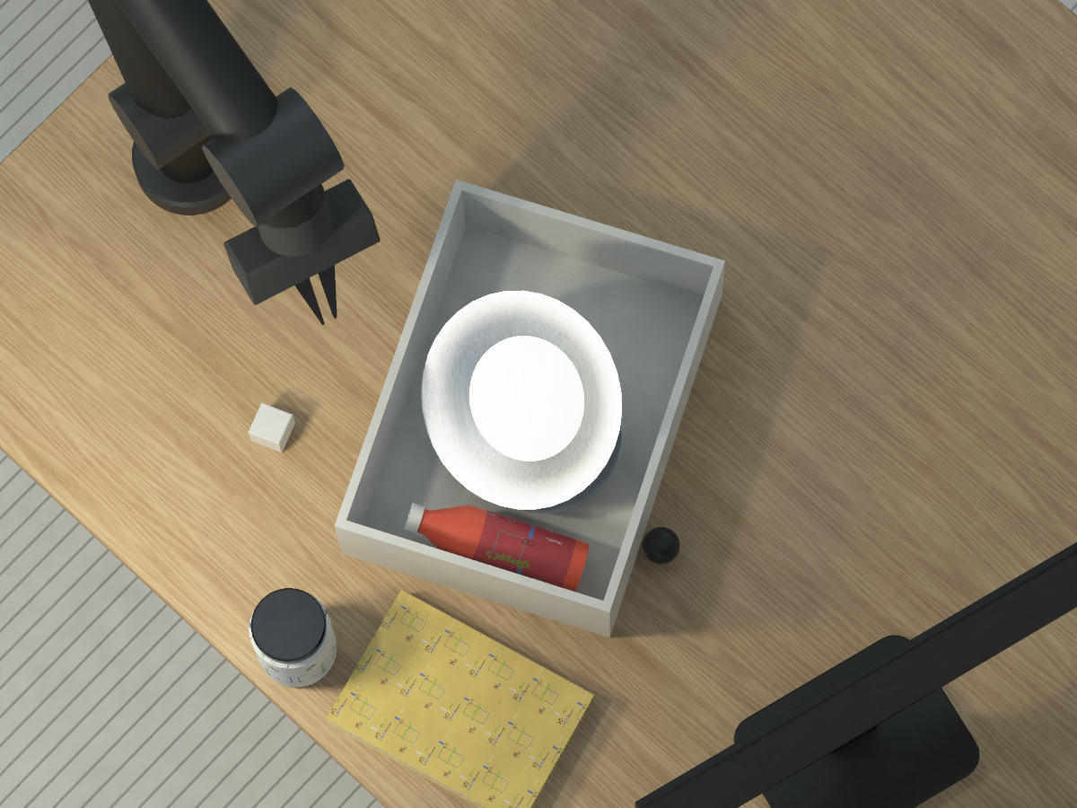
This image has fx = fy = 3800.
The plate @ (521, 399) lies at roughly four hundred centimetres from the camera.
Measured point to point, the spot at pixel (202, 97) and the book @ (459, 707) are seventy-four centimetres apart.
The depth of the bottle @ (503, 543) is three hundred ninety-eight centimetres.
